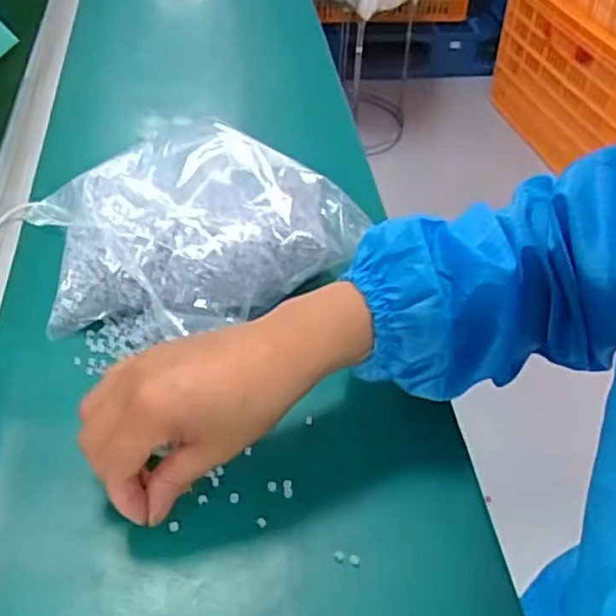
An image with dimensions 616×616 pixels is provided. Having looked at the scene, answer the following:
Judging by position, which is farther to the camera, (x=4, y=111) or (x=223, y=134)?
(x=4, y=111)

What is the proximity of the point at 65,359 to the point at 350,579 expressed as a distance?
0.238 meters

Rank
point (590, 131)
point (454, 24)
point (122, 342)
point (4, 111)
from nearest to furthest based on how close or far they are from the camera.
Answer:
1. point (122, 342)
2. point (4, 111)
3. point (590, 131)
4. point (454, 24)

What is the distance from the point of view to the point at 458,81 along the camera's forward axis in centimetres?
233.4

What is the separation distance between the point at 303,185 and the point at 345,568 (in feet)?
0.944

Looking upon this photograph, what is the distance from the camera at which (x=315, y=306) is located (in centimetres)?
36.8

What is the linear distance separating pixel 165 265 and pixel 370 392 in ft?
0.541

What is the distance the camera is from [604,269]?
344 mm

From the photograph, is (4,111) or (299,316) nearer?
(299,316)

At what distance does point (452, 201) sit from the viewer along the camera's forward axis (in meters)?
2.009

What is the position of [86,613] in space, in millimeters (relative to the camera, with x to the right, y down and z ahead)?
(-112, 155, 342)

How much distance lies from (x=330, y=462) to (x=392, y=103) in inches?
75.18

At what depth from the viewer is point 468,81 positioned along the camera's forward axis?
7.654 feet

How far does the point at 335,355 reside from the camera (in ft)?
1.163

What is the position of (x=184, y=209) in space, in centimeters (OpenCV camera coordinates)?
(-8.9, -7.1, 48.9)

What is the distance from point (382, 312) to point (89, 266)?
22.1cm

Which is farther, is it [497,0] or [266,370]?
[497,0]

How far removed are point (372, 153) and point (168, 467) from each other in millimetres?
1741

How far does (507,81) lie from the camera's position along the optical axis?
2098mm

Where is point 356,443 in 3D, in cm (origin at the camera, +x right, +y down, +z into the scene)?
(3.0, 8.3, 41.4)

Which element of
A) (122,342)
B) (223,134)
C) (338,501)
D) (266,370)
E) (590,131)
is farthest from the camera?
(590,131)

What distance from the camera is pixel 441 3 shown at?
225.0 cm

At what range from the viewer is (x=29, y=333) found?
0.472 meters
